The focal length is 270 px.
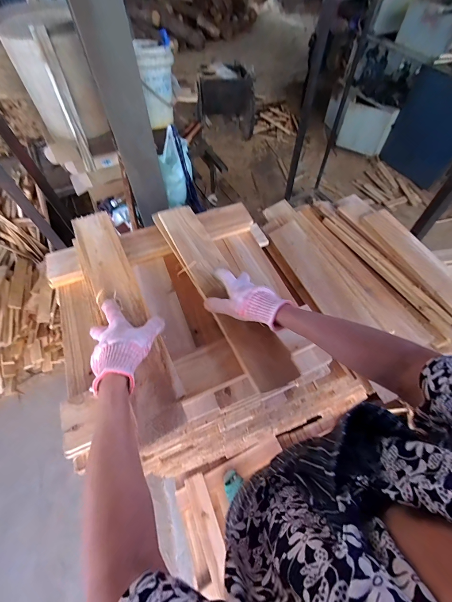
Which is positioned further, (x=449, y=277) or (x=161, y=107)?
(x=161, y=107)

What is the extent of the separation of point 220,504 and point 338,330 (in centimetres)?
107.6

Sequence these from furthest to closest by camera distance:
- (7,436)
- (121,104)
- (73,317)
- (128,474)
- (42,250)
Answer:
(42,250) → (7,436) → (121,104) → (73,317) → (128,474)

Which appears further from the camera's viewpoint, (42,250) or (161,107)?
(42,250)

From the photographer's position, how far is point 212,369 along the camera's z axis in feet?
1.633

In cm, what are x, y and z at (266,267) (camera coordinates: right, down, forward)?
(9.9, -8.1, 65.5)

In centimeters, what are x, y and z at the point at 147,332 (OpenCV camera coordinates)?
(-12.5, 5.1, 43.3)

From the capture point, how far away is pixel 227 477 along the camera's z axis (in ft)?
3.733

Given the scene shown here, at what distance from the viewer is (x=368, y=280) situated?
2.289ft

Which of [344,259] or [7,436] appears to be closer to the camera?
[344,259]

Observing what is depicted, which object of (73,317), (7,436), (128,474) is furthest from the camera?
(7,436)

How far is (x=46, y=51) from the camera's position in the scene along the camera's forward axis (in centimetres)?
81.2

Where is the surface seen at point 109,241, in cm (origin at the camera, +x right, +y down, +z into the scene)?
(-25.4, -12.9, 58.8)

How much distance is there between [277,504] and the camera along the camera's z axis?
302mm

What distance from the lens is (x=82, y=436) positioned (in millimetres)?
428

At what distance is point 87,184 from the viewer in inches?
55.85

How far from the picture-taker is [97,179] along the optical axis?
4.574 ft

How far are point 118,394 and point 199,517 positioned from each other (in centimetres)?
103.5

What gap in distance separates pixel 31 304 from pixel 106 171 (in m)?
1.003

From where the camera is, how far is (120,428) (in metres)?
0.334

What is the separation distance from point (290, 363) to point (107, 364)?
0.958ft

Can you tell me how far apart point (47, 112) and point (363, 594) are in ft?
4.543

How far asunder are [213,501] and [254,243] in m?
1.067
